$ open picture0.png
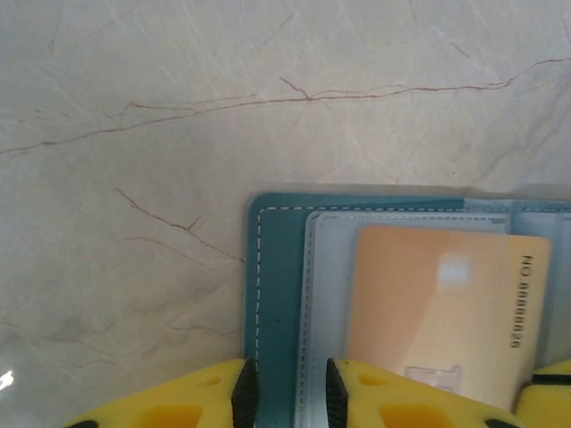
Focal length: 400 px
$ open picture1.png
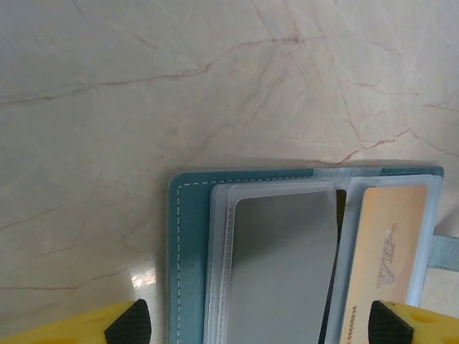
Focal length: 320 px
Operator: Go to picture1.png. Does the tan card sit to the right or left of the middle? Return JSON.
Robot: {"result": "right"}
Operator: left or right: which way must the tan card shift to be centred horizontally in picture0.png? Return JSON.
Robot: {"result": "left"}
